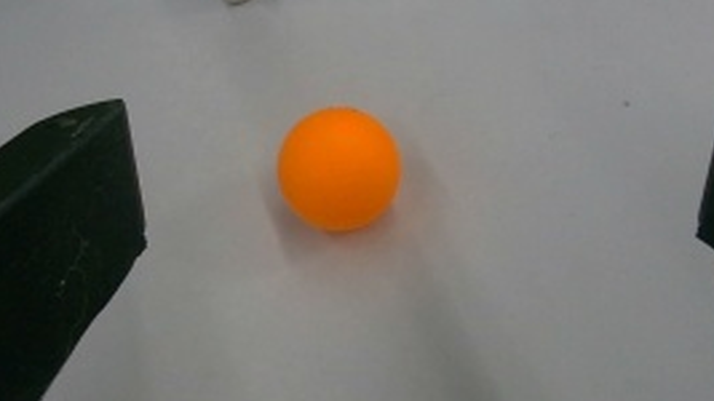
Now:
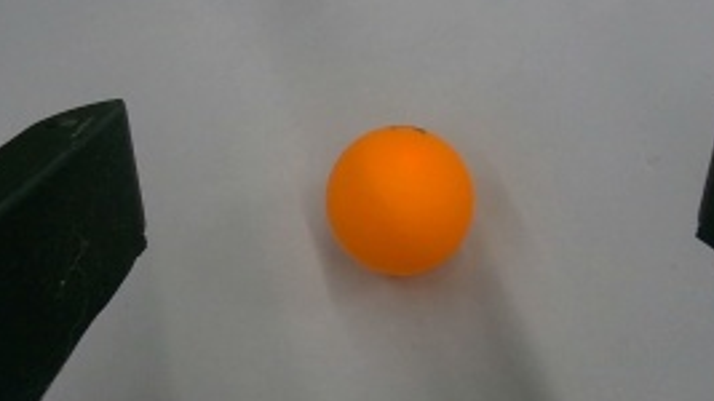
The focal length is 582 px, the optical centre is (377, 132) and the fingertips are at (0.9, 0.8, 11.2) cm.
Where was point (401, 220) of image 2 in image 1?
[339, 178]
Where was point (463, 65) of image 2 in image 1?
[393, 71]
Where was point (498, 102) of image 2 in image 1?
[423, 99]
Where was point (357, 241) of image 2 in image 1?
[304, 203]
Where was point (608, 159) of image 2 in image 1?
[516, 138]
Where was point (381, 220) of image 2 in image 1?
[322, 180]
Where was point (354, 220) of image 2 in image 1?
[300, 186]
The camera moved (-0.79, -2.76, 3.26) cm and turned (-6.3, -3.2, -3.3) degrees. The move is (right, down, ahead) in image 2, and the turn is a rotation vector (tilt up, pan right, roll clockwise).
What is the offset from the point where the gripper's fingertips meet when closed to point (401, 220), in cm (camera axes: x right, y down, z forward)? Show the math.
Same point in image 1: (339, 178)
Lens distortion: small
Corrected for the turn = (339, 178) rotated by (6.3, 3.2, 3.3) degrees = (371, 113)
Shift in y = 113 - 220 = -107 px
Pixels from centre = 113 - 132 = -19 px
Depth = (focal length * move down - pixels from centre * move ahead) / shift = (582 * (-2.76) - (-19) * 3.26) / (-107) = (-1606.32 - (-61.94)) / (-107) = -1544.38 / (-107) = 14.4 cm
Right of the camera = (x - centre x) * depth / focal length = (401 - 377) * 14.4 / 582 = 0.6 cm
Down from the camera = (y - centre y) * depth / focal length = (220 - 132) * 14.4 / 582 = 2.2 cm
From the fingertips = (right, down, depth) - fingertips = (0.6, 2.2, 14.4) - (0.9, 0.8, 11.2) = (-0.3, 1.4, 3.2) cm
Between the fingers? no
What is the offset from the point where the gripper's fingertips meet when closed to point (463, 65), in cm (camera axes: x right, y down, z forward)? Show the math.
Same point in image 1: (393, 71)
Lens distortion: small
Corrected for the turn = (393, 71) rotated by (6.3, 3.2, 3.3) degrees = (432, 7)
Shift in y = 7 - 65 = -58 px
Pixels from centre = 7 - 132 = -125 px
Depth = (focal length * move down - pixels from centre * move ahead) / shift = (582 * (-2.76) - (-125) * 3.26) / (-58) = (-1606.32 - (-407.5)) / (-58) = -1198.82 / (-58) = 20.7 cm
Right of the camera = (x - centre x) * depth / focal length = (463 - 377) * 20.7 / 582 = 3.1 cm
Down from the camera = (y - centre y) * depth / focal length = (65 - 132) * 20.7 / 582 = -2.4 cm
From the fingertips = (right, down, depth) - fingertips = (3.1, -2.4, 20.7) - (0.9, 0.8, 11.2) = (2.2, -3.2, 9.5) cm
Between the fingers? no
